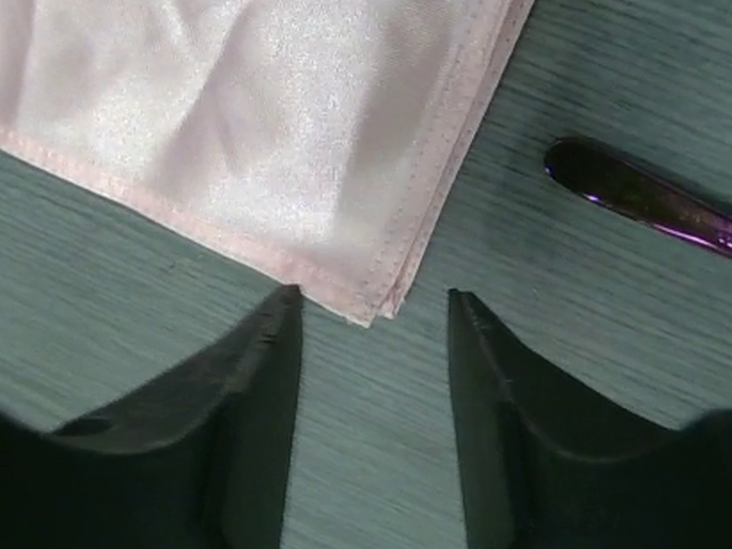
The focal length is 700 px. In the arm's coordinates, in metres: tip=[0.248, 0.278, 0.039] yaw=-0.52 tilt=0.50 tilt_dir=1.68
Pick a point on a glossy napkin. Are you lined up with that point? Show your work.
Glossy napkin: at (235, 13)
Where the gripper would land: (409, 248)
Error right in the image ≈ -0.039 m
Error up in the image ≈ 0.055 m
Image right, in the arm's axes = (cos(yaw), sin(yaw)) = (cos(-0.52), sin(-0.52)) = (0.868, -0.497)
Image up, in the arm's axes = (-sin(yaw), cos(yaw)) = (0.497, 0.868)
Move = error right × image right + error up × image up = -0.039 × (0.868, -0.497) + 0.055 × (0.497, 0.868) = (-0.007, 0.067) m
New position = tip + move = (0.248, 0.278) + (-0.007, 0.067) = (0.241, 0.345) m
Length of the move = √((-0.007)² + 0.067²) = 0.067 m
Lined up (within 0.02 m)? 0.067 ≥ 0.02, so no
